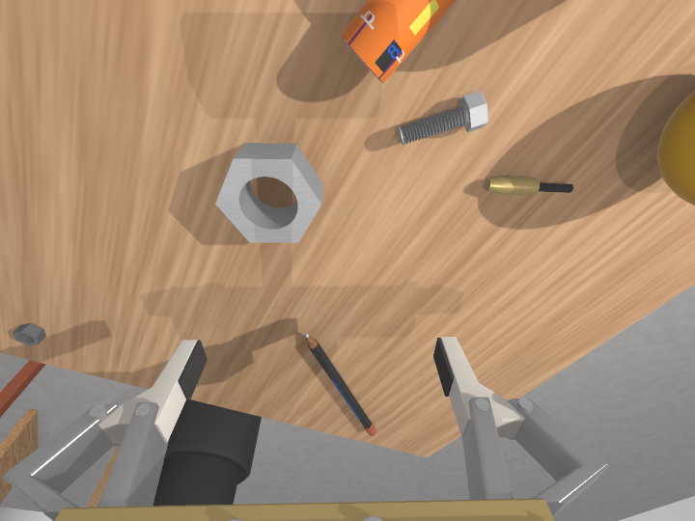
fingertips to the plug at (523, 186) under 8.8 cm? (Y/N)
N.
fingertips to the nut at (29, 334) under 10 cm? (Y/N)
N.
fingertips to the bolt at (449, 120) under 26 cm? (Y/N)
Y.
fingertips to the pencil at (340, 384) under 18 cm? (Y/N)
Y.
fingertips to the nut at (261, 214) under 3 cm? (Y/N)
N.
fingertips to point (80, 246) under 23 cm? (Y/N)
Y.
